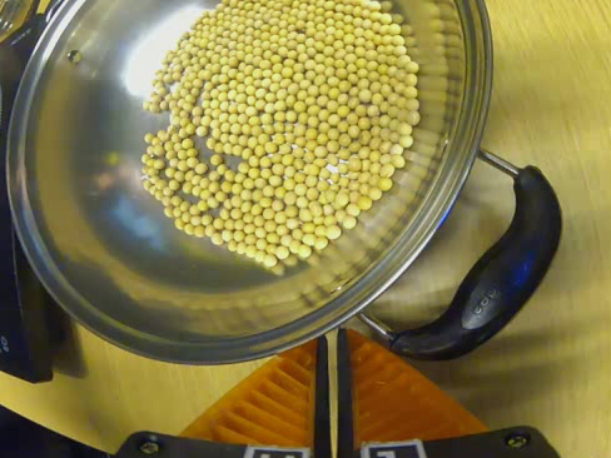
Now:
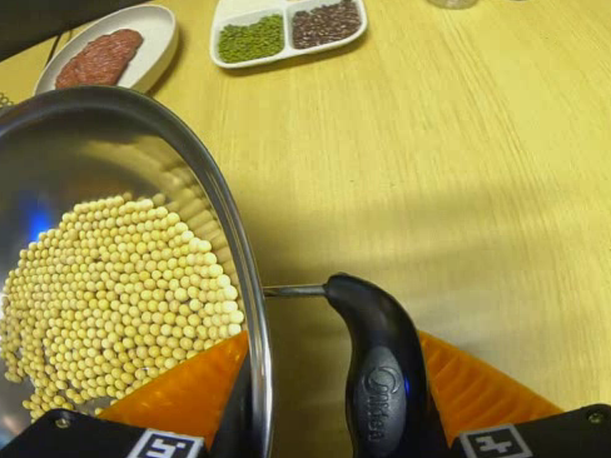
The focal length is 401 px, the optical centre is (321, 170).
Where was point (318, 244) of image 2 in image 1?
out of view
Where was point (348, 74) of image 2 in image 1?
out of view
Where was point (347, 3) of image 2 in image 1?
out of view
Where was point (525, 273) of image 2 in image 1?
out of view
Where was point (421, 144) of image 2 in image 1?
out of view
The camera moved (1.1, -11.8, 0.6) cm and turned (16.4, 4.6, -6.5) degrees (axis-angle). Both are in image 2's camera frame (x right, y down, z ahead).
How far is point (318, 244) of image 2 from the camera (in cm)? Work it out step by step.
Same point in image 1: out of view, so can't triangulate
Estimated depth ≈ 26.1 cm
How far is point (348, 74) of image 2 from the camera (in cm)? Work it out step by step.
Same point in image 1: out of view, so can't triangulate
Estimated depth ≈ 34.1 cm
